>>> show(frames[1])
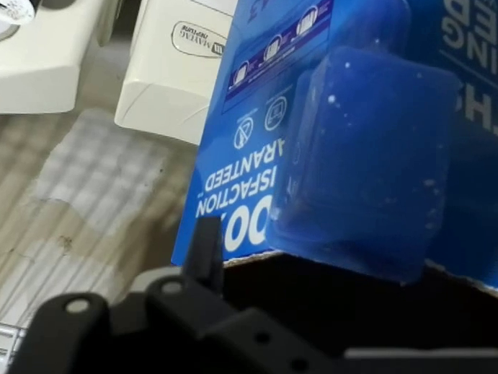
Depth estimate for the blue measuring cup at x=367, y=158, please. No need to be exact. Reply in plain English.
I'd say 7 in.

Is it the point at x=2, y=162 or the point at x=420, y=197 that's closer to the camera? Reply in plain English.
Going with the point at x=420, y=197.

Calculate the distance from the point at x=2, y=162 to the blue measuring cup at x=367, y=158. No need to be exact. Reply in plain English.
Around 26 in, point to point.

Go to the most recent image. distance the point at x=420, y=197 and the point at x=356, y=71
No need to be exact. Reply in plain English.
Around 2 in, point to point.

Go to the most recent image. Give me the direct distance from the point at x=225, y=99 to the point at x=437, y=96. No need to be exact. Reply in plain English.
About 7 in apart.

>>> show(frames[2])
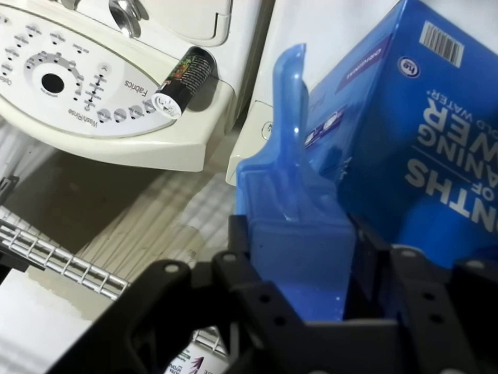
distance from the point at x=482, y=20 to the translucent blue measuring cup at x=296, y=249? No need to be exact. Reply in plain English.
Roughly 11 in in a straight line.

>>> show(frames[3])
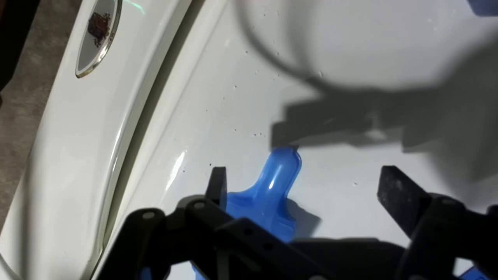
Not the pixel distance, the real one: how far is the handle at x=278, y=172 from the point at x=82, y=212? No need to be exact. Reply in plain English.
About 7 in apart.

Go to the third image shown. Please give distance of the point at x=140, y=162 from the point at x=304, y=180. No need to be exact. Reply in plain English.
About 5 in, straight-line.

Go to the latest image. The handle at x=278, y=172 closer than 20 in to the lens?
yes

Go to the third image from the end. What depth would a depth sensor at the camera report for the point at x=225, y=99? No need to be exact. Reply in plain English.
The depth is 13 in.

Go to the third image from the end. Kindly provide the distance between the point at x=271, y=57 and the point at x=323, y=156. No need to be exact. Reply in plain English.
Best guess: 6 in.

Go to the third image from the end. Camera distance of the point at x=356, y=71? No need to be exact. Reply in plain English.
The depth is 7 in.

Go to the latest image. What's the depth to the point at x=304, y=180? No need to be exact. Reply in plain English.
Its depth is about 8 in.

